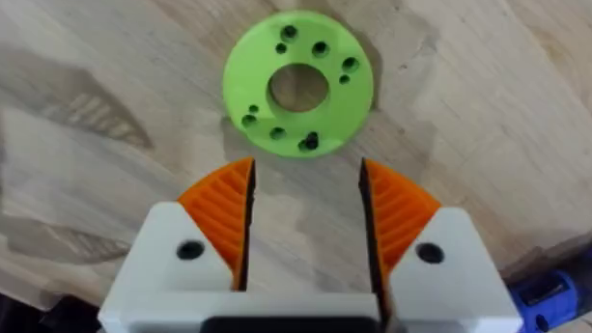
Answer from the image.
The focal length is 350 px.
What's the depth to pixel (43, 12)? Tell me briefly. Roughly 0.20 meters from the viewpoint.
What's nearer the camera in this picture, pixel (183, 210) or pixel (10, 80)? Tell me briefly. Pixel (183, 210), by the look of it.
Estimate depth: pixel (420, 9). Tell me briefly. Around 0.20 meters.
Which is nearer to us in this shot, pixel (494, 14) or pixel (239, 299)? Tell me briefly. Pixel (239, 299), it seems.
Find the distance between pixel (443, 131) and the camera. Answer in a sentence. The depth is 0.24 meters.
